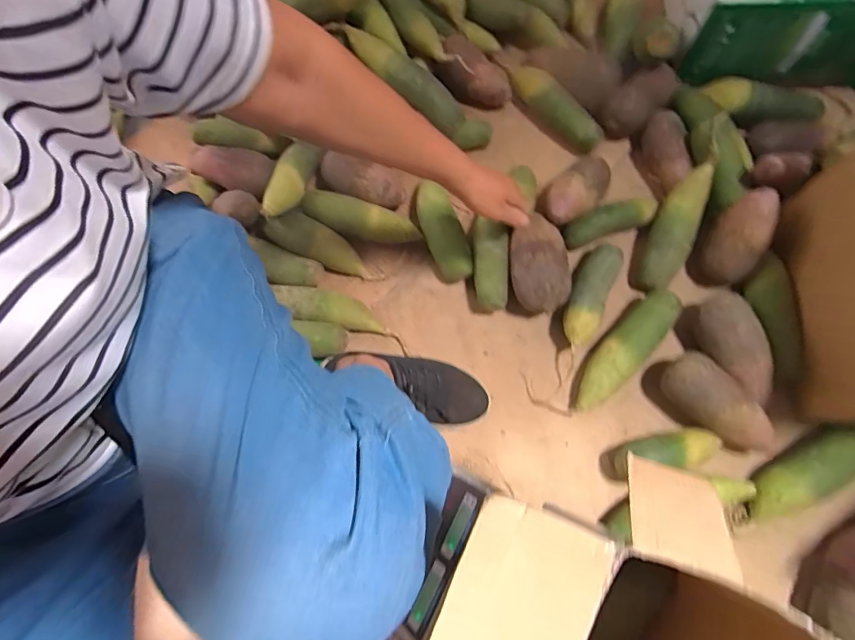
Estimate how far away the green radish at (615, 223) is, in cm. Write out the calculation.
Opposite edges: (562, 236), (657, 203)
True span ≈ 15.8 cm
Apparent span = √((657 − 562)² + (236 − 203)²) = 101 px
Focal length ≈ 450 px
Depth = focal length × true span / apparent span = 450 × 15.8 / 101 = 70.4 cm
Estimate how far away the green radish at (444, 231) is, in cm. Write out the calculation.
Opposite edges: (421, 180), (463, 280)
True span ≈ 16.9 cm
Apparent span = √((463 − 421)² + (280 − 180)²) = 108 px
Depth = focal length × true span / apparent span = 450 × 16.9 / 108 = 70.4 cm
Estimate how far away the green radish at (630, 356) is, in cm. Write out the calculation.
Opposite edges: (672, 293), (573, 408)
True span ≈ 21.9 cm
Apparent span = √((672 − 573)² + (408 − 293)²) = 152 px
Depth = focal length × true span / apparent span = 450 × 21.9 / 152 = 64.8 cm
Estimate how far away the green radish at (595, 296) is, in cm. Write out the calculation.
Opposite edges: (607, 243), (570, 346)
True span ≈ 16.4 cm
Apparent span = √((607 − 570)² + (346 − 243)²) = 109 px
Depth = focal length × true span / apparent span = 450 × 16.4 / 109 = 67.7 cm
